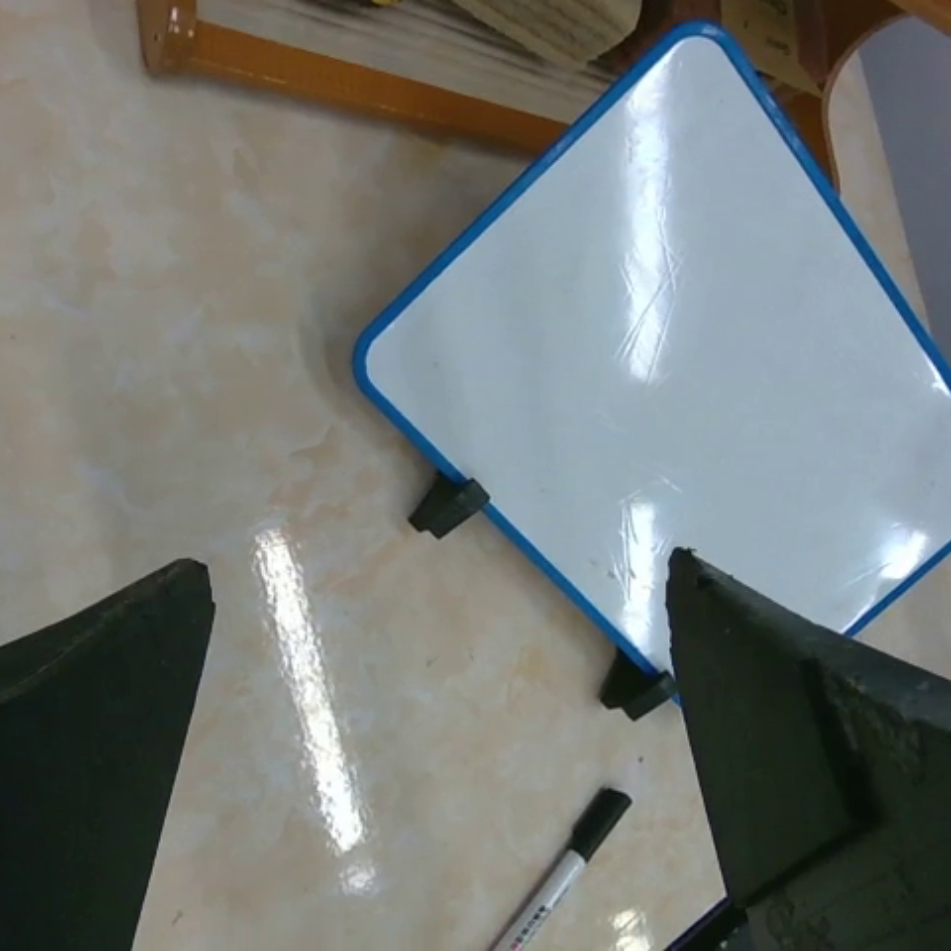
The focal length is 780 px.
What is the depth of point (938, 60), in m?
0.719
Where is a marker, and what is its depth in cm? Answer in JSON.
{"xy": [601, 817], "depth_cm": 39.6}
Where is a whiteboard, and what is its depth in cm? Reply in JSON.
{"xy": [666, 351], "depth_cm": 35.0}
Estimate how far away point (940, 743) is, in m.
0.067
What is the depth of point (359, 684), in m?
0.341
